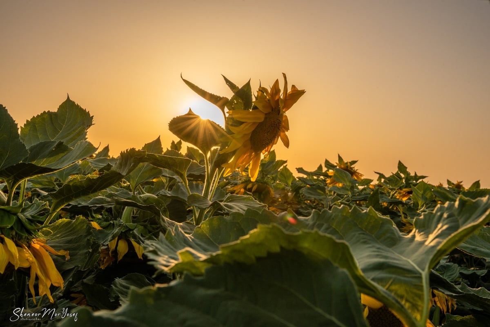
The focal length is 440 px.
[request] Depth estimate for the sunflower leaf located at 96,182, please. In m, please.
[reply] about 0.74 metres
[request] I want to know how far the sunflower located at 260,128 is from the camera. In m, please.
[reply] about 0.99 metres
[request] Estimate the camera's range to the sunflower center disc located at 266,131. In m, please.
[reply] about 1.00 metres
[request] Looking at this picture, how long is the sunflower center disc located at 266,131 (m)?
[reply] about 0.11 metres
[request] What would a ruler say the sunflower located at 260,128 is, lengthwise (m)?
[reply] about 0.25 metres
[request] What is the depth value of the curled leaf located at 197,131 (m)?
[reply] about 0.81 metres
